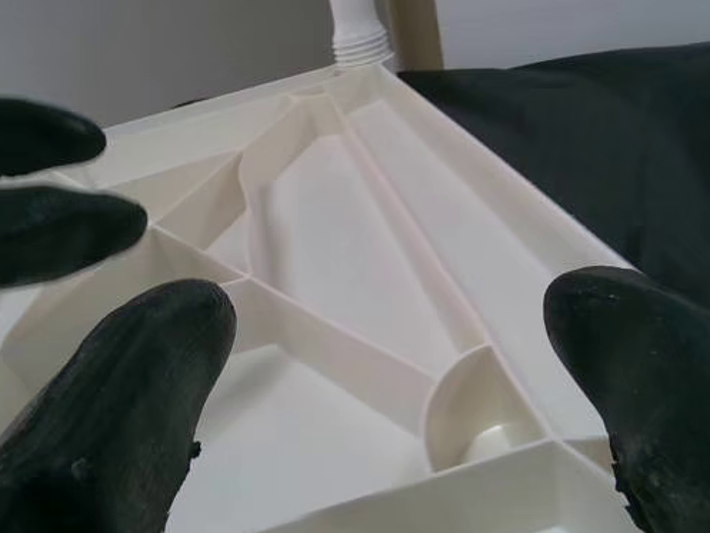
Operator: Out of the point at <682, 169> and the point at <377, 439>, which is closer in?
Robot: The point at <377, 439> is closest.
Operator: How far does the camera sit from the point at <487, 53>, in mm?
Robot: The depth is 494mm.
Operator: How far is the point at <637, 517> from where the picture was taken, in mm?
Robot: Roughly 77mm.
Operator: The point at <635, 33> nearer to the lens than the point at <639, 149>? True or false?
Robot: false
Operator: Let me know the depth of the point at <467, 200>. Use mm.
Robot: Estimated at 250mm.
